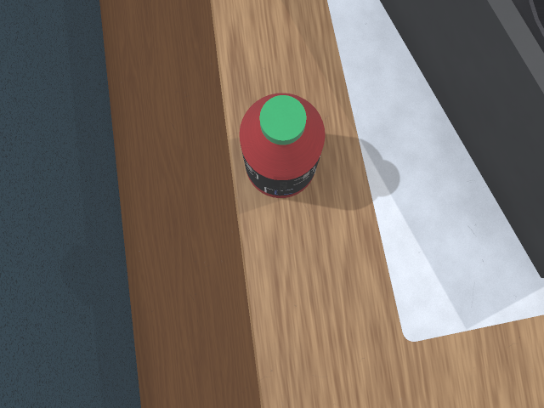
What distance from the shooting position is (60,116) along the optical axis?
99.6 centimetres

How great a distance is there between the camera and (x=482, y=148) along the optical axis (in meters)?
0.563

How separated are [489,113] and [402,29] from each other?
12.6 centimetres

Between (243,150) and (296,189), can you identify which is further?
(296,189)

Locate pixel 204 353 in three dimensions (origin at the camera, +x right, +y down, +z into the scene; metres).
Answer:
(-0.126, 0.278, 1.298)

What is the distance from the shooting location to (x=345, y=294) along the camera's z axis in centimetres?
58.1

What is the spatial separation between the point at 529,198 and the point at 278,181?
19.1cm

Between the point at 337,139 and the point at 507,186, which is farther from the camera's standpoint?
the point at 337,139

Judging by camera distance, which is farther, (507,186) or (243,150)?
(507,186)

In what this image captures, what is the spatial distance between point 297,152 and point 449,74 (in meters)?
0.162

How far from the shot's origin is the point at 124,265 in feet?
4.270

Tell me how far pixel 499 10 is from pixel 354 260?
237 millimetres

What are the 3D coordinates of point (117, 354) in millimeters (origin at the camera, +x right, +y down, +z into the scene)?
(-256, 251, 1155)

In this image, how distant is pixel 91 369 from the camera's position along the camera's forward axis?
0.985 m

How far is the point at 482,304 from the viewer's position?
579mm

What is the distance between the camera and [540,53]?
43.2 centimetres

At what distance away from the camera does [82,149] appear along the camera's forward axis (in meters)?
1.100
